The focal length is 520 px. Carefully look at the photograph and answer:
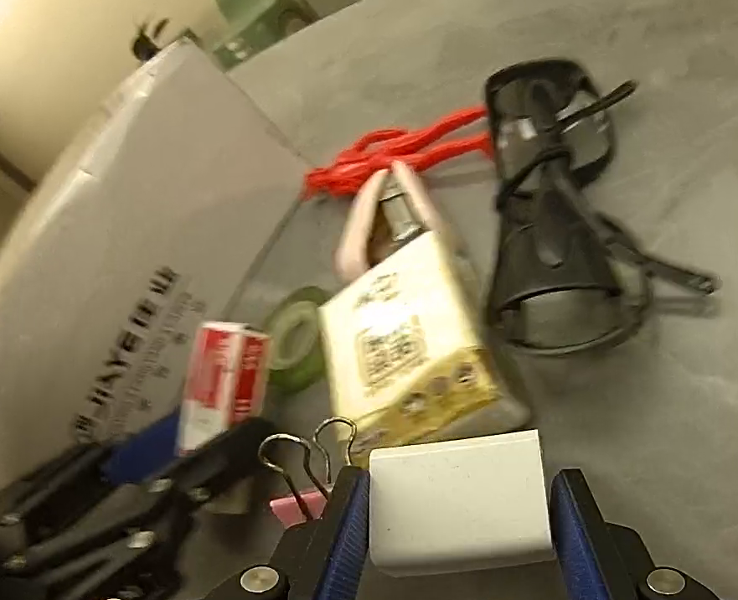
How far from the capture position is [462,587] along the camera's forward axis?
5.00 inches

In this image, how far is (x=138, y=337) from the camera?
0.247m

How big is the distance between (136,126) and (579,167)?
0.193 meters

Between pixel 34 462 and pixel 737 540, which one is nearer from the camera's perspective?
pixel 737 540

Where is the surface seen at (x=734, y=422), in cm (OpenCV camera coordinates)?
(9.0, 3.0, 10.2)

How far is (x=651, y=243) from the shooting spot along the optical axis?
14.3 cm

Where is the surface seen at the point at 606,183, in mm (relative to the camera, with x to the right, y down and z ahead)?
(82, -43, 165)

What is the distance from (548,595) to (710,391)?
0.227ft

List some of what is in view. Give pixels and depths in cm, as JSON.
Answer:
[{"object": "white block", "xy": [461, 514], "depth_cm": 10.3}]

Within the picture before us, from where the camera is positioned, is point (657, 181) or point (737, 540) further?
point (657, 181)

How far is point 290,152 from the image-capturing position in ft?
0.884

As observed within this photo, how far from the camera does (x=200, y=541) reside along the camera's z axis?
0.680 ft

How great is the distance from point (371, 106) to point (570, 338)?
22.3cm

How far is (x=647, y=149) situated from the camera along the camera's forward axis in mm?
161

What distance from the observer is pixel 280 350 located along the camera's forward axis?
229 mm

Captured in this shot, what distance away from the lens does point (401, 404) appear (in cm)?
14.2

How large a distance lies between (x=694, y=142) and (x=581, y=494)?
135mm
